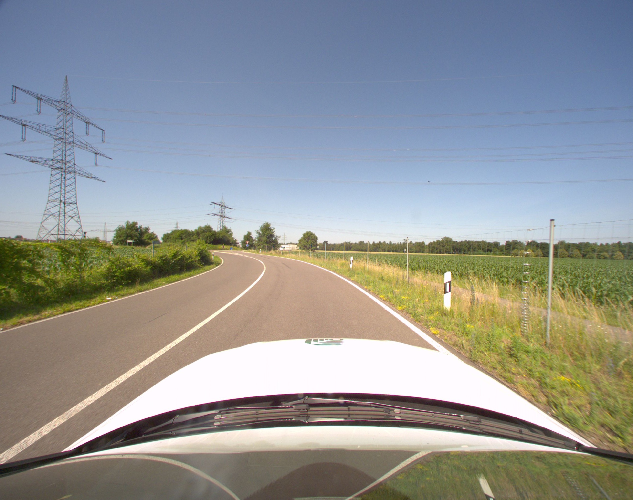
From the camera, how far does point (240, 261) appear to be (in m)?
29.6

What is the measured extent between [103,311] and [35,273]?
9.17ft

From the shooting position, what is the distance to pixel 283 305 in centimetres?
663

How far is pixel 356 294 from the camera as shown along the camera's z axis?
794 centimetres

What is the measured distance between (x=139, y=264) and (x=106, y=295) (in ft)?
14.0

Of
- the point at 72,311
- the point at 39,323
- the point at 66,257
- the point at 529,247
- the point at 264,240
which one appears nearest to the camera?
the point at 529,247

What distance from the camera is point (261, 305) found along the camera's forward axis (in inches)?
263

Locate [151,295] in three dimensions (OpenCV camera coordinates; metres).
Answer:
(-6.38, 1.73, 8.93)

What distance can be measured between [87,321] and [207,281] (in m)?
6.94

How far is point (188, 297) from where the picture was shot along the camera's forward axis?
827 centimetres

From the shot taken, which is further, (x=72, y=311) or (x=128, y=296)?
(x=128, y=296)

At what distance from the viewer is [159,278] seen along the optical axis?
13653 millimetres

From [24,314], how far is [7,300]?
102 centimetres

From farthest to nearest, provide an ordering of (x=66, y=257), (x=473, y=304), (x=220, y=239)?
(x=220, y=239)
(x=66, y=257)
(x=473, y=304)

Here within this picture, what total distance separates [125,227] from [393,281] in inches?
3873

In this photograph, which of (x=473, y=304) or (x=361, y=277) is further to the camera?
(x=361, y=277)

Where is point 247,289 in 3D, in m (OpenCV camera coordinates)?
(-2.91, 1.62, 9.41)

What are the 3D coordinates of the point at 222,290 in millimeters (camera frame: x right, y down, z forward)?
(-3914, 1637, 9410)

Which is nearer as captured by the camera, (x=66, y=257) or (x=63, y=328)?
(x=63, y=328)

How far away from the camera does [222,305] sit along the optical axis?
22.2ft

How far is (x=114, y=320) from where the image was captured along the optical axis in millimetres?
5576

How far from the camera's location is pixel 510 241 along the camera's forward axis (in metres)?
4.42

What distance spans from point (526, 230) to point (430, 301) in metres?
2.61
